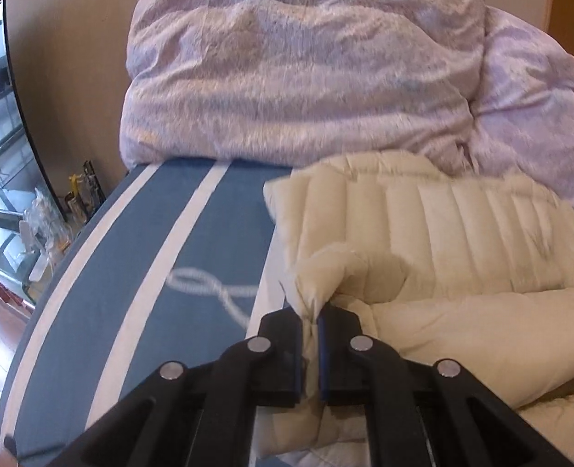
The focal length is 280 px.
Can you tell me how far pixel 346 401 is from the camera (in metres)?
0.065

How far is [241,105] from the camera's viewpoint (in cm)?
39.2

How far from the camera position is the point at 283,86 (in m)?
0.377

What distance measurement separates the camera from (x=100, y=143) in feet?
2.140

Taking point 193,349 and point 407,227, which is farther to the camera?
point 407,227

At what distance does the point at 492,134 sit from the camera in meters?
0.371

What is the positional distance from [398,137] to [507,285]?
261 mm

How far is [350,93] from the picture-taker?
14.43 inches

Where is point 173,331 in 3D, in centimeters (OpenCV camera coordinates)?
(-10.8, 9.3, 24.3)

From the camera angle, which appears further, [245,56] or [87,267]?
[245,56]

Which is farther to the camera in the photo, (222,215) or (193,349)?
(222,215)

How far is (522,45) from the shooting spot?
267 mm

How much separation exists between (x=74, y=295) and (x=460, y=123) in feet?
1.980

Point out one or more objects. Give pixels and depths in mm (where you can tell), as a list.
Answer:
- blue bed sheet (136, 269): 294 mm
- cream quilted puffer jacket (440, 242): 252 mm
- cluttered glass stand (31, 234)

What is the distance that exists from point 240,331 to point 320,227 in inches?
4.86

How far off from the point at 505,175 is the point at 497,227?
0.199 metres

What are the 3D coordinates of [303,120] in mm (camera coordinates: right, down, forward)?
(23, -169, 404)

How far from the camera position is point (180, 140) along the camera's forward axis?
0.412m
